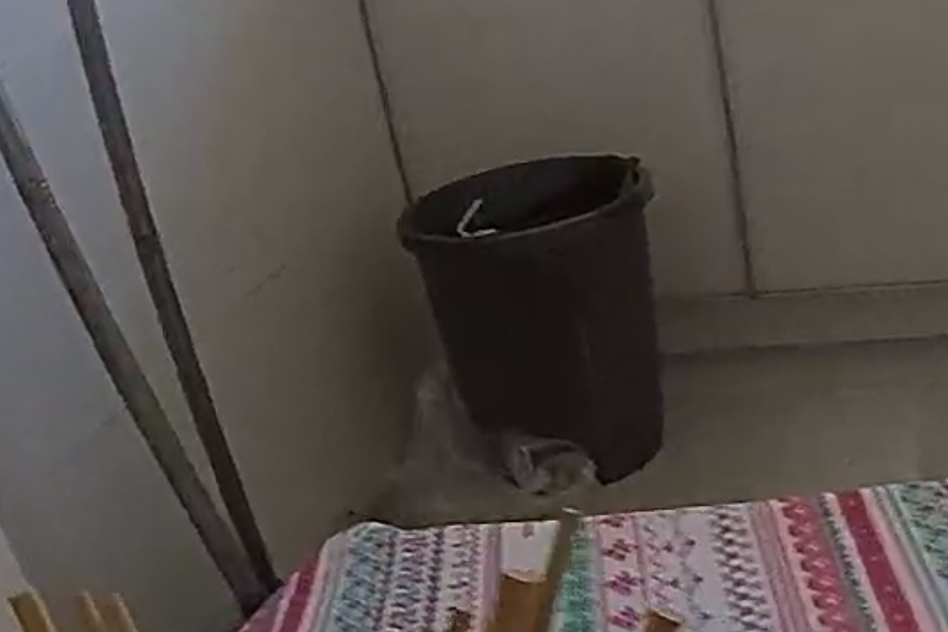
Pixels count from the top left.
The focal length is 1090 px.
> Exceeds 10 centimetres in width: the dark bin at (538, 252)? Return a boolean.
true
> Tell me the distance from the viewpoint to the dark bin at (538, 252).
Roughly 99.7 centimetres from the viewpoint.
